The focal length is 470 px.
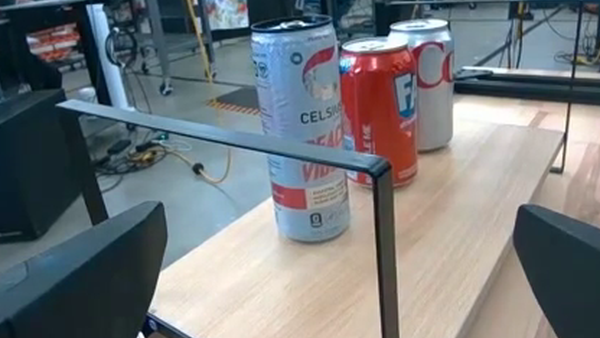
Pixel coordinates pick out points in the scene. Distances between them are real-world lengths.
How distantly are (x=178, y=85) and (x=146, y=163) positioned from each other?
1.543 m

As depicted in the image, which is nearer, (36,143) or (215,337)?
(215,337)

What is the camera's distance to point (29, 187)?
7.145ft

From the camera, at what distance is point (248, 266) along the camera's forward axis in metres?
0.323

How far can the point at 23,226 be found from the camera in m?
2.186

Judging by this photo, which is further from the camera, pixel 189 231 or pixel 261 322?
pixel 189 231

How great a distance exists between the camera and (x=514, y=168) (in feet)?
1.384

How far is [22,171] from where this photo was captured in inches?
84.21

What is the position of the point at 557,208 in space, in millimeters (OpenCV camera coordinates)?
(233, 36, 424)

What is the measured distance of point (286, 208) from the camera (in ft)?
1.128

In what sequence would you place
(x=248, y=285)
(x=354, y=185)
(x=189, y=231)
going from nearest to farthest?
(x=248, y=285)
(x=354, y=185)
(x=189, y=231)

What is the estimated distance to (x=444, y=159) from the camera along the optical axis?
0.453 meters

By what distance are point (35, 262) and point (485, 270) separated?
27.7 cm

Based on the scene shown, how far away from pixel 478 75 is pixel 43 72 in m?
2.853

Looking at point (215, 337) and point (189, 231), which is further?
point (189, 231)

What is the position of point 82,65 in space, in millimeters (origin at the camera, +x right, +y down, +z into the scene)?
(-1709, -813, 3616)

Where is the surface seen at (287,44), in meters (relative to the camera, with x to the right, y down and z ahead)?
(-0.008, -0.080, 0.295)

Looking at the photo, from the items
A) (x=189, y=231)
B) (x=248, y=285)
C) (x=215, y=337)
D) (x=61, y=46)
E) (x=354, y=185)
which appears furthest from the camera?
(x=61, y=46)

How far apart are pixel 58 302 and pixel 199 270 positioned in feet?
0.867

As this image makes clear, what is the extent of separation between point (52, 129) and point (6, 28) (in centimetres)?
75.9

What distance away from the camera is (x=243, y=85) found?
13.059 ft

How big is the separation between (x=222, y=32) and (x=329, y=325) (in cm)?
492.7

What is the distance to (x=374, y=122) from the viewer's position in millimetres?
385
